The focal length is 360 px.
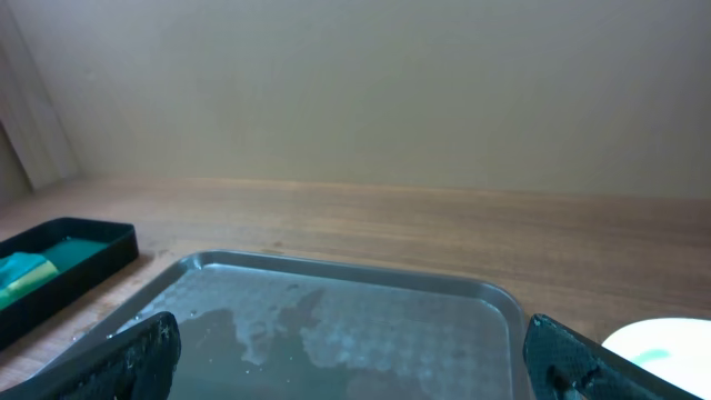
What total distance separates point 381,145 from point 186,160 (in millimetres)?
451

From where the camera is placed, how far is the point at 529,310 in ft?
1.136

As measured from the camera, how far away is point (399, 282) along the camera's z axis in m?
0.392

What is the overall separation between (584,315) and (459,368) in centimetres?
13.9

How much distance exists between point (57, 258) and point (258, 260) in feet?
1.030

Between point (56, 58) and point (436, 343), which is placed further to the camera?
point (56, 58)

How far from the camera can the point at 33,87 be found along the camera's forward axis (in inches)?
32.31

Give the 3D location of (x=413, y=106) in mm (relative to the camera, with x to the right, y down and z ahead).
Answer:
(99, -148, 577)

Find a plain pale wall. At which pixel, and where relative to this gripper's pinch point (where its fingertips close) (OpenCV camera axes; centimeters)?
(356, 90), offset (0.6, -21.4, 50.2)

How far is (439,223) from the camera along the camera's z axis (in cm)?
51.3

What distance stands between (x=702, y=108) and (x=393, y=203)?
0.420 meters

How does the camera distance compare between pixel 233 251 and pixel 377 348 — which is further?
pixel 233 251

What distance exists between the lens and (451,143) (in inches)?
22.97

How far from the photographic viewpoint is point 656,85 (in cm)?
46.3

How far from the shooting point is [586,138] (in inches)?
20.30

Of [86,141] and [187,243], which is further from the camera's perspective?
[86,141]

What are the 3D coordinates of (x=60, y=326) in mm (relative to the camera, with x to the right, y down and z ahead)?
(-316, 138, 387)

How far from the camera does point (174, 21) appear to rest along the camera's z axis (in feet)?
2.129
